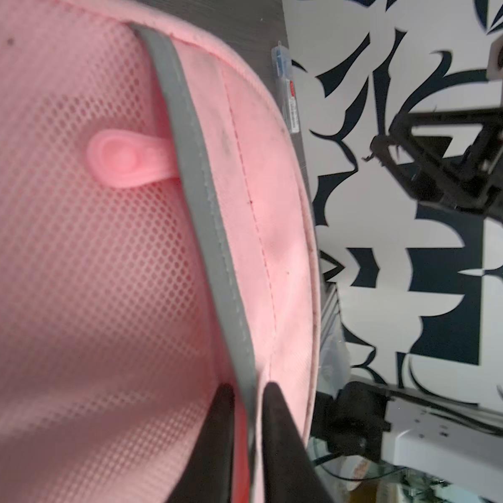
### Looking down the gripper's axis, how far ahead of the tips is the smooth grey strip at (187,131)?
about 0.9 centimetres

### With respect to the gripper, is the smooth grey strip located on the left or on the right?
left

